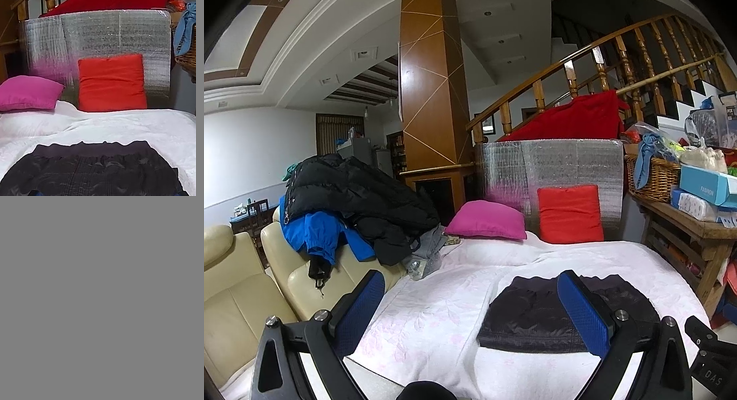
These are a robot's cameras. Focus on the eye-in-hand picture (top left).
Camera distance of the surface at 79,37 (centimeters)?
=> Approx. 126.5 centimeters
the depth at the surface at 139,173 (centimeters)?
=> Approx. 49.9 centimeters
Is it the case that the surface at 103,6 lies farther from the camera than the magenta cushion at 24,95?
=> Yes
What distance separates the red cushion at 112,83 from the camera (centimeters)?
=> Approx. 116.4 centimeters
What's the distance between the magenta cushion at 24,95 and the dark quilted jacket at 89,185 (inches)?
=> Approx. 24.4 inches
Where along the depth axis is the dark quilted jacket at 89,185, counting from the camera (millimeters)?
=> Approx. 456 millimeters
